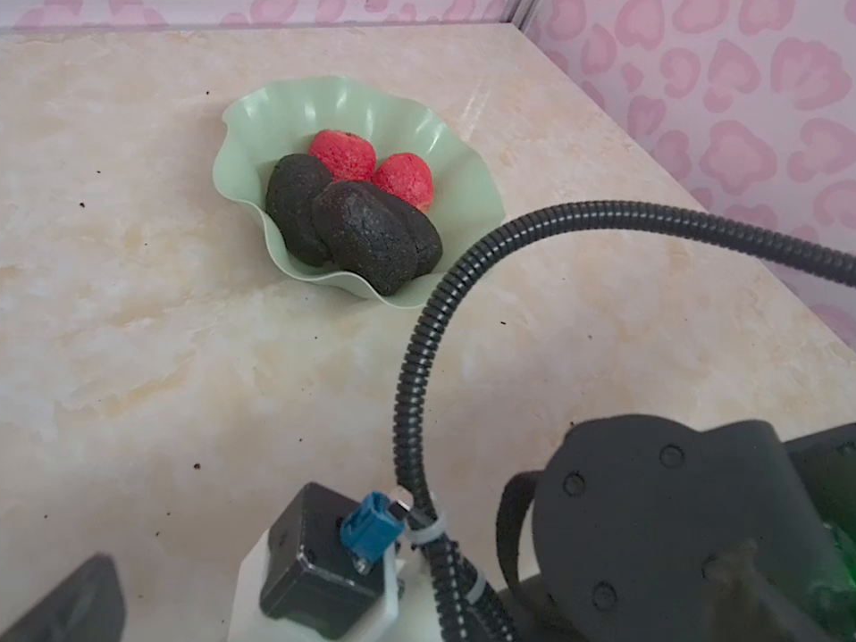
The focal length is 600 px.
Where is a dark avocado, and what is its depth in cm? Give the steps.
Location: (367, 239)
Edge pixels: (334, 183), (399, 288)
Apparent size = sqrt((399 - 334)**2 + (288 - 183)**2) = 123 px
True size ~ 8.1 cm
Depth = focal length * true size / apparent size = 600 * 8.1 / 123 = 39.5 cm
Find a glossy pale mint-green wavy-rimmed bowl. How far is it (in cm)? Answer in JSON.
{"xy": [272, 120], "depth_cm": 48.0}
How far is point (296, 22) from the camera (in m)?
0.720
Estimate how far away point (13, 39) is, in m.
0.509
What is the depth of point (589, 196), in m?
0.664
